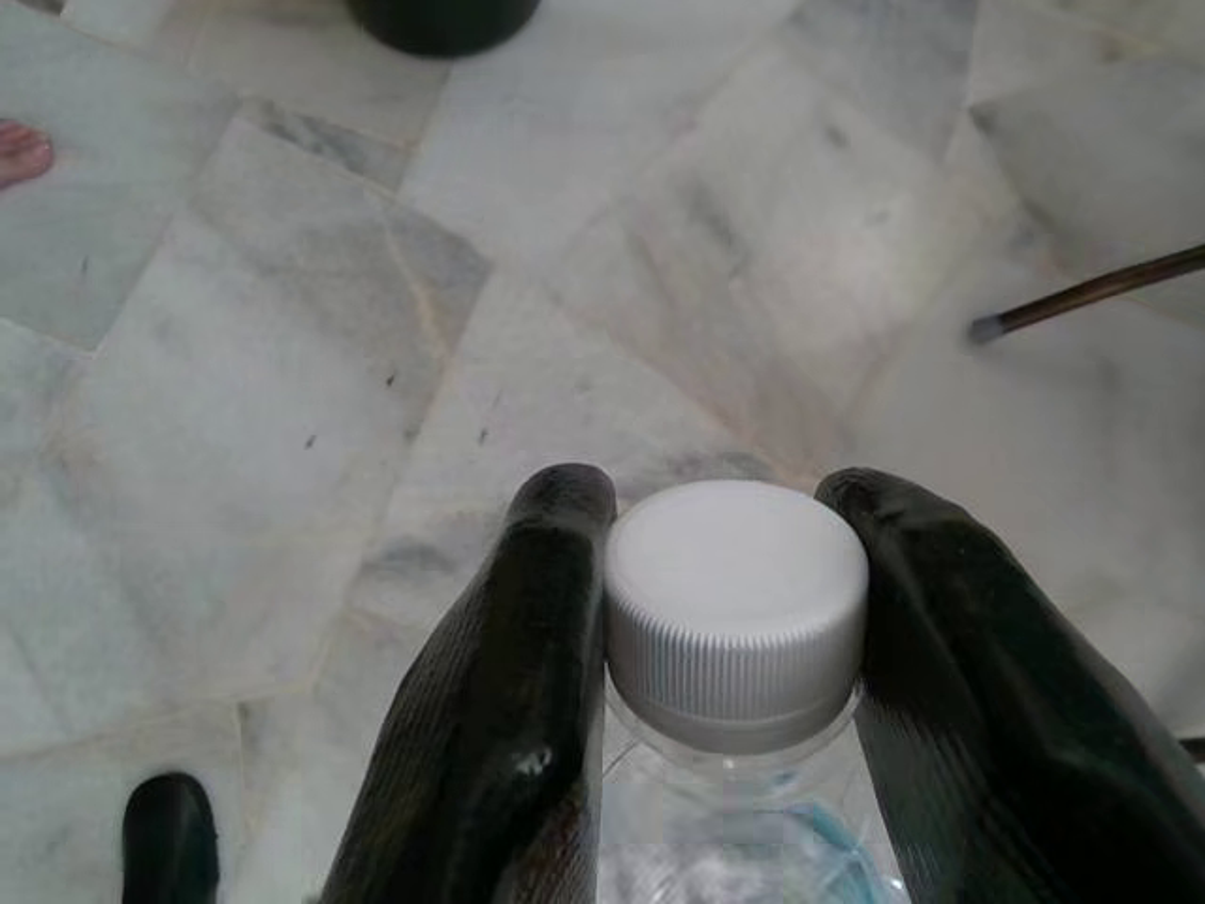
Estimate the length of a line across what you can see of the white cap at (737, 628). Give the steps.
Physical size ≈ 3.0 cm
Endpoints: (737, 481), (737, 752)
Size in pixels = 752 - 481 = 271 px
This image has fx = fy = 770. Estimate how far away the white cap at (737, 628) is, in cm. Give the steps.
Depth = focal length * physical size / size in pixels = 770 * 3.0 / 271 = 8.5 cm
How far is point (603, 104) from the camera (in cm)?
84.9
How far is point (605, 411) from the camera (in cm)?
75.0
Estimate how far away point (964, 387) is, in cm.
81.1
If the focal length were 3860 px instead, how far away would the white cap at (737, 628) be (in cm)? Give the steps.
Depth = focal length * physical size / size in pixels = 3860 * 3.0 / 271 = 42.7 cm
